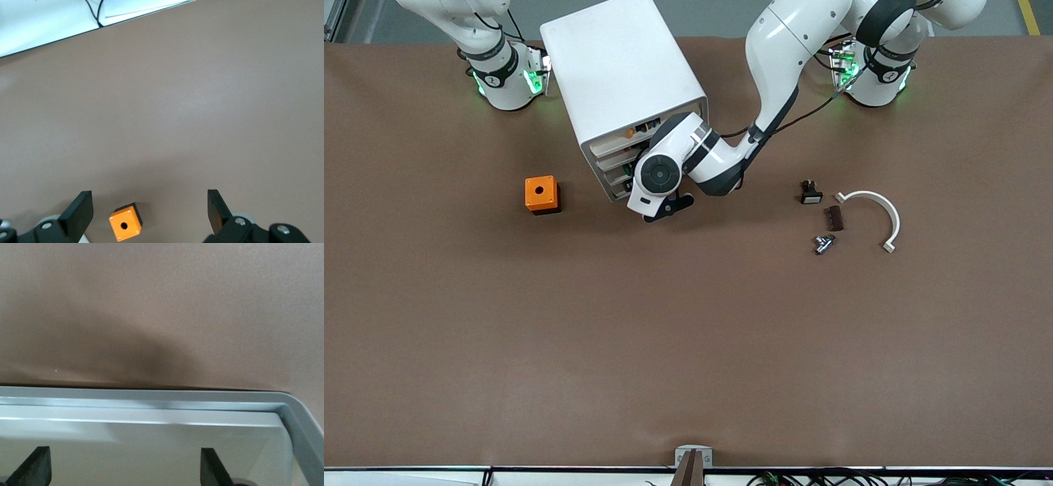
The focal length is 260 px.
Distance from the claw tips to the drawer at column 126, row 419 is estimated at 27 millimetres.
